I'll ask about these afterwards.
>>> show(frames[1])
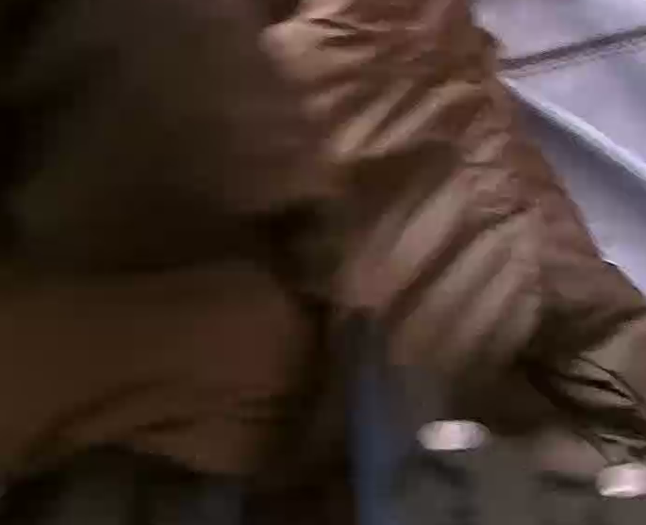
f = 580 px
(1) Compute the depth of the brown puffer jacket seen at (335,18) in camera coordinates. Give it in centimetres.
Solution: 13.3 cm or so.
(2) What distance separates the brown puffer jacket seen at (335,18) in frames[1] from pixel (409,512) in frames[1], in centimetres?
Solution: Approximately 11.1 cm.
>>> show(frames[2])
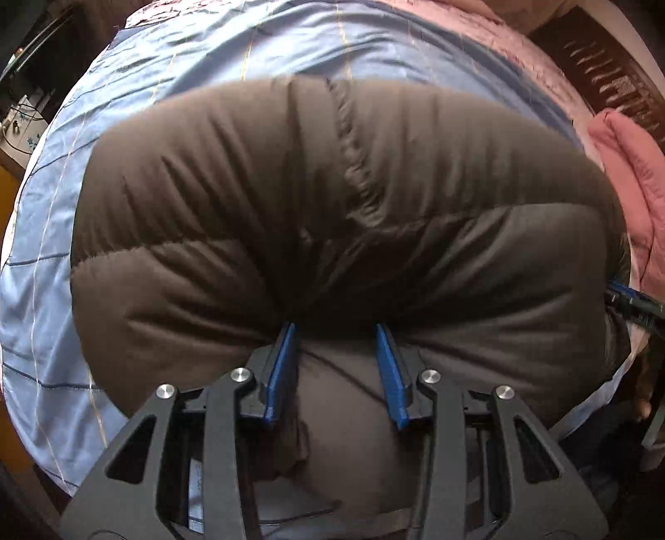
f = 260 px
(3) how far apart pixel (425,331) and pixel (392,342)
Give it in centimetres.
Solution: The distance is about 2.1 cm.
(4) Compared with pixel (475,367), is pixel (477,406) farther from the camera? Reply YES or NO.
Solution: NO.
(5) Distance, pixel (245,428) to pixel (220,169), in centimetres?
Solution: About 8.6 cm.
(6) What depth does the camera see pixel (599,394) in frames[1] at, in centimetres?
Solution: The camera is 13.1 cm from pixel (599,394) in frames[1].
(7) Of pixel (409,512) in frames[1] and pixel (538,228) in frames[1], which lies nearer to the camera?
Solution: The nearer one is pixel (409,512) in frames[1].
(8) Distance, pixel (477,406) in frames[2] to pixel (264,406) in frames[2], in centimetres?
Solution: It comes to 6.4 cm.
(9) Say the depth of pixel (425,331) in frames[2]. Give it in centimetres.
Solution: The camera is 10.4 cm from pixel (425,331) in frames[2].
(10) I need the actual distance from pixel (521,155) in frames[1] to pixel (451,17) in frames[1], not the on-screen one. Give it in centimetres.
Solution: Somewhere around 4.2 cm.
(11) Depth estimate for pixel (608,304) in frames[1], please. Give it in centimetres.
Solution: Close to 13.5 cm.
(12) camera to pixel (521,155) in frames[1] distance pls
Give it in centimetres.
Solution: Roughly 14.6 cm.
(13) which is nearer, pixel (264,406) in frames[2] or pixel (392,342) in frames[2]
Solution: That would be pixel (264,406) in frames[2].
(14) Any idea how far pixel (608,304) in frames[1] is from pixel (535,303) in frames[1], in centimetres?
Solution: Roughly 2.2 cm.
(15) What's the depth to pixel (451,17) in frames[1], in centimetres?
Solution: Approximately 14.6 cm.
